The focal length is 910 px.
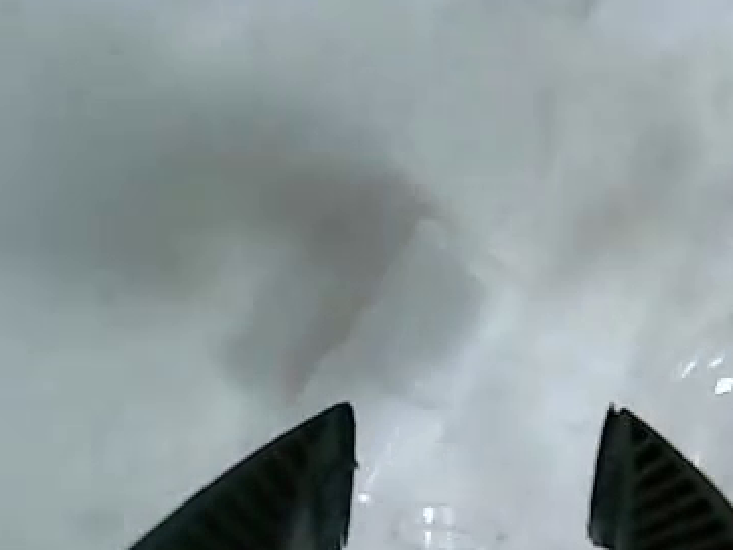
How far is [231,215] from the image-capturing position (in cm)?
15.1

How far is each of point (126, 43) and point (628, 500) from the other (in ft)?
0.334

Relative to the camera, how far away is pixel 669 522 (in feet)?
0.351

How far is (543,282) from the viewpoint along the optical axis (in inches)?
6.10

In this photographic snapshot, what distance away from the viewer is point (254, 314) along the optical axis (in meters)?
0.153

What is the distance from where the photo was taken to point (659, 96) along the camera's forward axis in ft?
0.505

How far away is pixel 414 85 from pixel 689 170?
5.0cm

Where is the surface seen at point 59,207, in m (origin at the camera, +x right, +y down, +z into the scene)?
(-0.048, -0.010, 0.150)

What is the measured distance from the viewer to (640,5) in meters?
0.153

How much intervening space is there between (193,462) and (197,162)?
50 mm

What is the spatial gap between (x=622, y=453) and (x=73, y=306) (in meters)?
0.090

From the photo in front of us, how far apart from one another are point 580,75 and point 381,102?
0.110 ft

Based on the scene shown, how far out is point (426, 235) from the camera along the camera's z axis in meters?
0.152

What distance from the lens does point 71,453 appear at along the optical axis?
0.154 metres

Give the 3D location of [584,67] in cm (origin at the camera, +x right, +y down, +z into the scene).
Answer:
(3.6, -3.4, 15.3)

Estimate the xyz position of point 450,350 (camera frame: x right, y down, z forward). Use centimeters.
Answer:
(1.4, 1.3, 15.6)

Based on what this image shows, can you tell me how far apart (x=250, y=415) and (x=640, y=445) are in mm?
66

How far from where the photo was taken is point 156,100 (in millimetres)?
150
